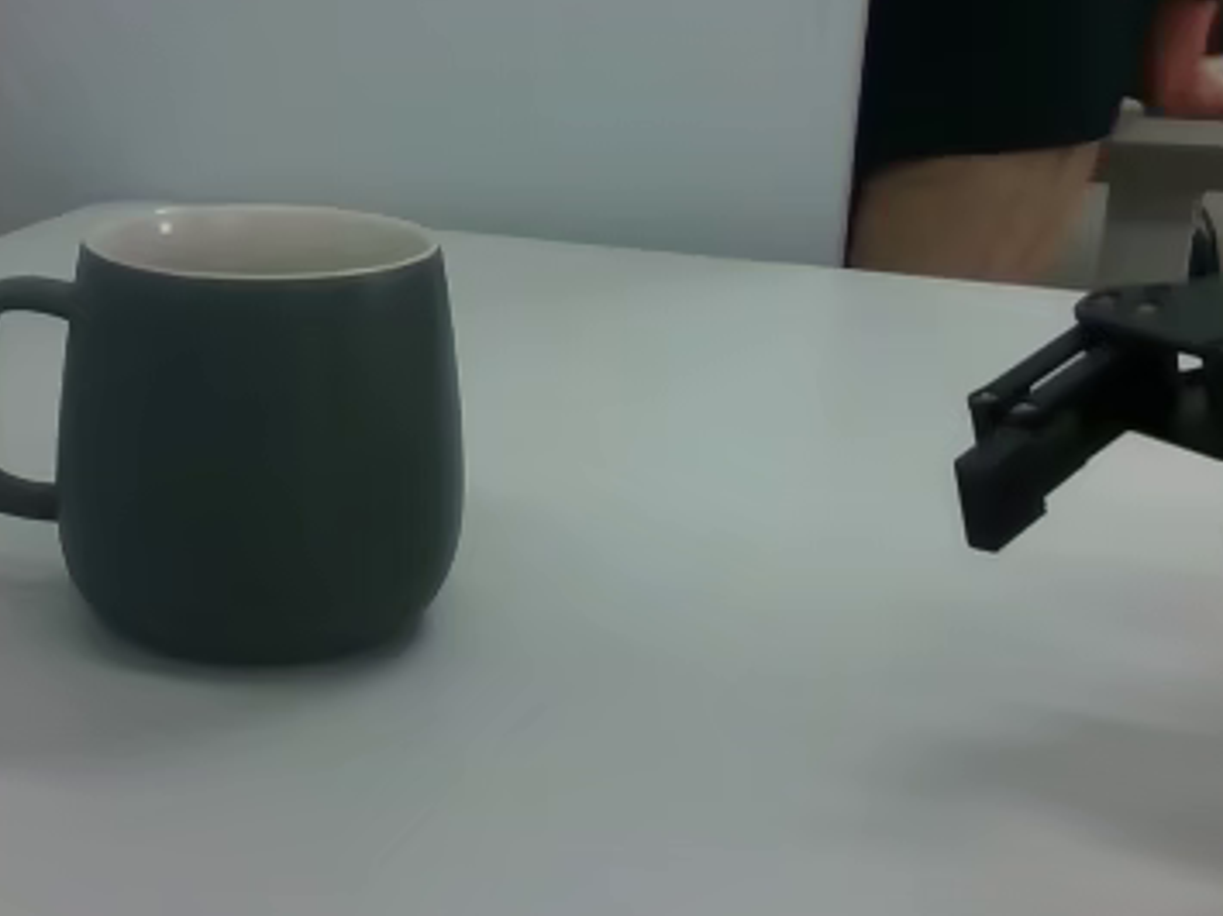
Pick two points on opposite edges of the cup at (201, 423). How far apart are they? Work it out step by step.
True span ≈ 10.8 cm
Endpoints: (201, 208), (201, 659)
Apparent span = 659 - 208 = 451 px
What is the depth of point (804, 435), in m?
0.626
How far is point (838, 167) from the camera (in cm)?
82.5
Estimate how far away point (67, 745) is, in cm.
42.1
